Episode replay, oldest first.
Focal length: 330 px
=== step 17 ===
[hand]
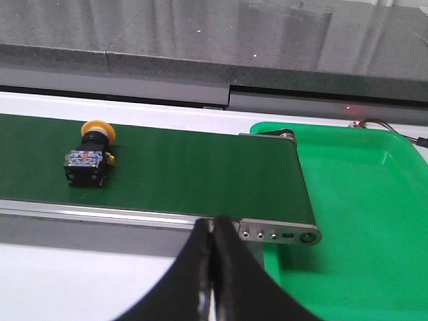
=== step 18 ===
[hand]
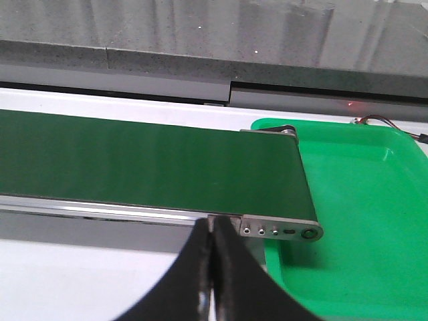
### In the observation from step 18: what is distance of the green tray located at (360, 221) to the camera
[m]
0.420 meters

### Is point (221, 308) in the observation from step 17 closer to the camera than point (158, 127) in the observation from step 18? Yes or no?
yes

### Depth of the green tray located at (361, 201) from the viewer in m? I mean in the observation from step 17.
0.457 meters

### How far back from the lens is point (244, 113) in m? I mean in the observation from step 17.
0.629 meters

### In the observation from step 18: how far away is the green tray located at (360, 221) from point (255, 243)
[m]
0.145 meters

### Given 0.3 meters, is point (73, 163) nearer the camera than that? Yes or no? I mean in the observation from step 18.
no

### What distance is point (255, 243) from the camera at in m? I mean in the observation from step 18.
0.379 meters

